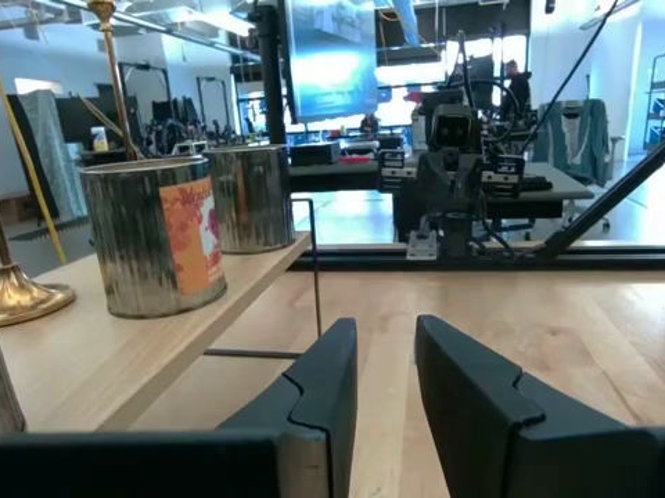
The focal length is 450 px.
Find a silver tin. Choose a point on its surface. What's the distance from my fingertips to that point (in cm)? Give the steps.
Where the fingertips would meet: pixel (382, 332), depth ~ 11.0 cm
Silver tin: pixel (150, 195), depth ~ 24.9 cm
Forward = object depth - fingertip depth = 24.9 - 11.0 = 13.9 cm
Right of the fingertips ~ -11.6 cm
Down from the fingertips ~ -5.2 cm
Straight-line distance = sqrt(forward**2 + right**2 + down**2) = sqrt(13.9**2 + (-11.6)**2 + (-5.2)**2) = 18.8 cm
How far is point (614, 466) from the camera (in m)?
0.039
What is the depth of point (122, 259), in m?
0.259
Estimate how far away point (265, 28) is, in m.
1.054
